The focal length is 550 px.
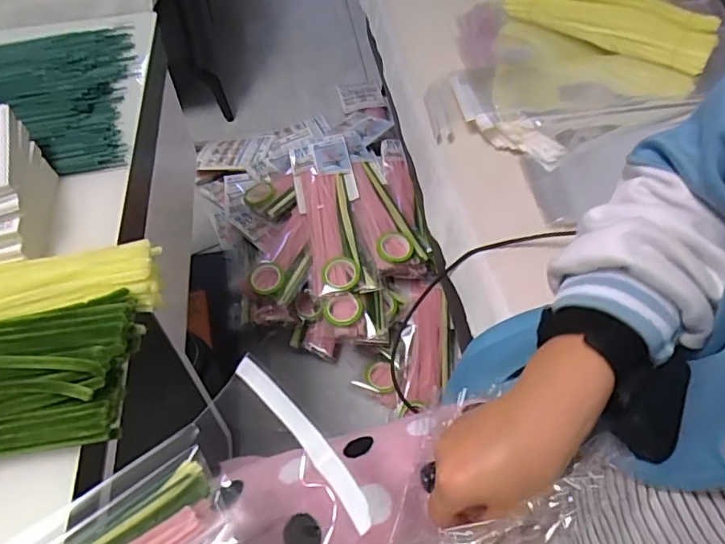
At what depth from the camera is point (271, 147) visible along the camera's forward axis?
4.012ft

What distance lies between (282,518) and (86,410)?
155mm

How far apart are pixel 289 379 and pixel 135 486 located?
668 mm

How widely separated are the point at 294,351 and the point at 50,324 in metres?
0.624

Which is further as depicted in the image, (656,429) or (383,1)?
(383,1)

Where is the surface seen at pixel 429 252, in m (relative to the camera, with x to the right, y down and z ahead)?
(0.112, -0.033, 0.924)

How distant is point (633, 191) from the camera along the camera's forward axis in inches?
14.50

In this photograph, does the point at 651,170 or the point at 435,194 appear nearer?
the point at 651,170

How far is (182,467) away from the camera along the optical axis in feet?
1.014

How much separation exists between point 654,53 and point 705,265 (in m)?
0.632

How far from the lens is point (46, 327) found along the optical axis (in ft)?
1.177

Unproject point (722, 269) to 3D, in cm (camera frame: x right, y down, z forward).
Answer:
(21.8, -0.2, 33.5)

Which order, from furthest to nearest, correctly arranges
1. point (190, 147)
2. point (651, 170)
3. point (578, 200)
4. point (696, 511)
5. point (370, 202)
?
point (190, 147) > point (370, 202) > point (578, 200) > point (651, 170) > point (696, 511)

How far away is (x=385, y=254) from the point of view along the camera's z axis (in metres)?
0.903

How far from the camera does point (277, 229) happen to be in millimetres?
995

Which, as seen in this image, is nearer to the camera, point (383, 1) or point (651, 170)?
point (651, 170)

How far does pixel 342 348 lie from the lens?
3.153 feet

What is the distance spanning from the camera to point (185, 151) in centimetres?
123.3

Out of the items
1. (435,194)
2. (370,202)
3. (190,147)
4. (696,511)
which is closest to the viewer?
(696,511)

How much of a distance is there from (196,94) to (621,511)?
4.247 ft

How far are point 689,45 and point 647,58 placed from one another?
5.8 cm

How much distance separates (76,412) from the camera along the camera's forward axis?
0.324 m

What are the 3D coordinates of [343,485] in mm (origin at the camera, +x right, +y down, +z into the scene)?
(-10, 110, 284)
